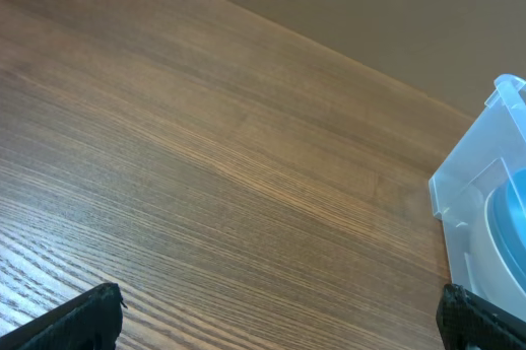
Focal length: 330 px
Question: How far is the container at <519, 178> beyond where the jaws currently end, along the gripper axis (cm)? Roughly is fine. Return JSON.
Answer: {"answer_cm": 17}

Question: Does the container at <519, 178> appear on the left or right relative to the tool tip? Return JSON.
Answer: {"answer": "right"}

